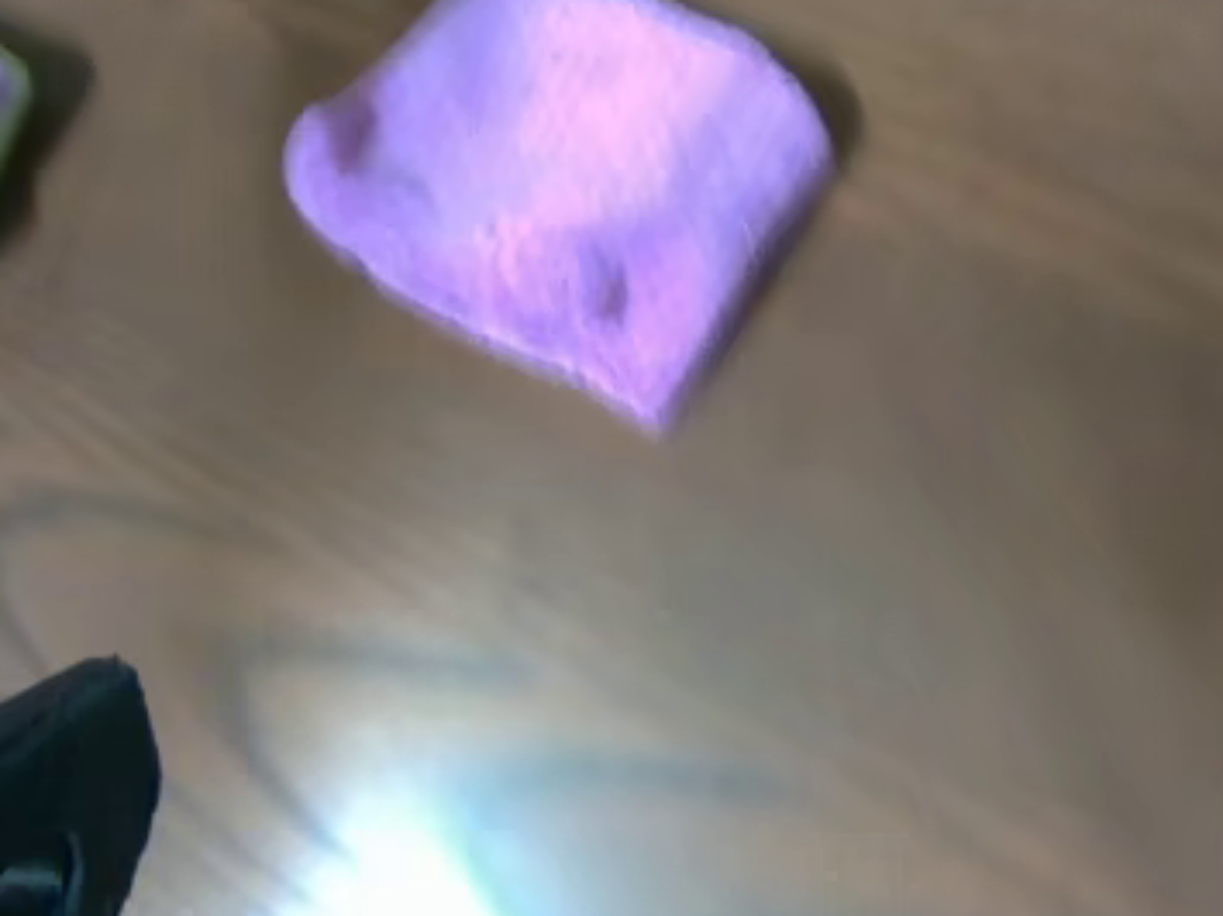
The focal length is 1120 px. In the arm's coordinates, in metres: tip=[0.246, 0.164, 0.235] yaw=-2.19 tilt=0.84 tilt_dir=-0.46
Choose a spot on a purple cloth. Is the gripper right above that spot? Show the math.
Purple cloth: pixel (563, 173)
Going straight down, the gripper lands at: (830, 794)
Offset right in the picture ≈ -0.072 m
Offset up in the picture ≈ 0.181 m
Picture right, in the arm's axes = (cos(yaw), sin(yaw)) = (cos(-2.19), sin(-2.19)) = (-0.580, -0.814)
Picture up, in the arm's axes = (-sin(yaw), cos(yaw)) = (0.814, -0.580)
Move = offset right × picture right + offset up × picture up = -0.072 × (-0.580, -0.814) + 0.181 × (0.814, -0.580) = (0.189, -0.046) m
Target = tip + move = (0.246, 0.164) + (0.189, -0.046) = (0.435, 0.118) m
Distance to move = √(0.189² + (-0.046)²) = 0.195 m
Lined up (within 0.02 m)? 0.195 ≥ 0.02, so no
